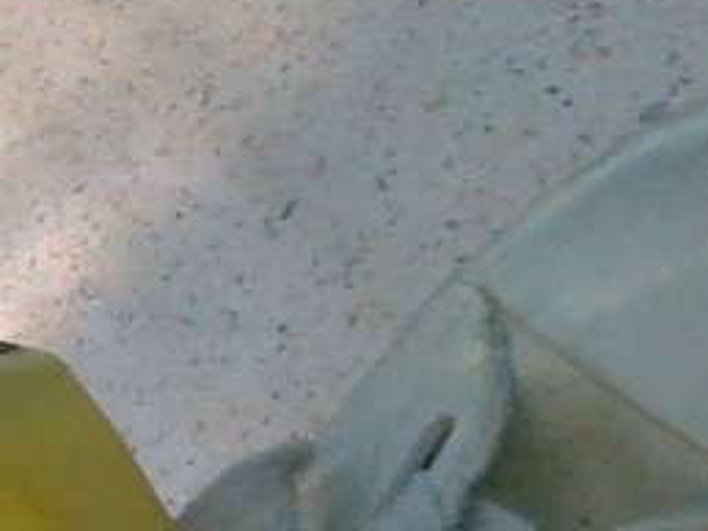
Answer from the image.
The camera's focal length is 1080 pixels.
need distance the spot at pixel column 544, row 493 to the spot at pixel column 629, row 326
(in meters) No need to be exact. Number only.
0.02
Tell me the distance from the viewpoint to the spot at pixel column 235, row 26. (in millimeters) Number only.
292
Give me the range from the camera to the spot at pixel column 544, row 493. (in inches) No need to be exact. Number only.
5
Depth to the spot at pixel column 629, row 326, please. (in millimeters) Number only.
124
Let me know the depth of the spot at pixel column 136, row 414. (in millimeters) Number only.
260
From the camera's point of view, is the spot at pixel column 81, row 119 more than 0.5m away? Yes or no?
No
